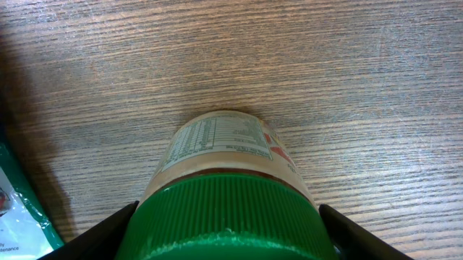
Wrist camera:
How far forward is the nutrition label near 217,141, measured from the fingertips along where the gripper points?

5 millimetres

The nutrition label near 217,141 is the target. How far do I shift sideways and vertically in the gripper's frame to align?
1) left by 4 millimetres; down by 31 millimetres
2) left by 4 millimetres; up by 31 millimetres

2

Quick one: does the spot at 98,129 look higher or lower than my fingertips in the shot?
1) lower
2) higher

2

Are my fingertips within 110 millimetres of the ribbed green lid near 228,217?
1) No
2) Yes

2

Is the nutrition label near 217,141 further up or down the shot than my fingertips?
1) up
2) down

1

